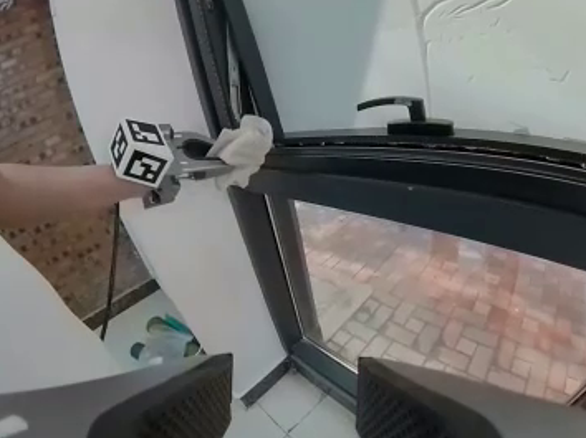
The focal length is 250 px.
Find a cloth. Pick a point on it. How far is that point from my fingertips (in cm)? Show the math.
Where the fingertips would meet: at (282, 357), depth: about 10.7 cm
Cloth: at (244, 149), depth: about 41.3 cm
Ahead = object depth - fingertip depth = 41.3 - 10.7 = 30.6 cm
Right of the fingertips: about -8.5 cm
Down from the fingertips: about -20.8 cm
Distance = sqrt(ahead^2 + right^2 + down^2) = sqrt(30.6^2 + (-8.5)^2 + (-20.8)^2) = 38.0 cm
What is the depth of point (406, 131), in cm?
36.9
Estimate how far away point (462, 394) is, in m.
0.056
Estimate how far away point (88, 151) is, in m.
1.200
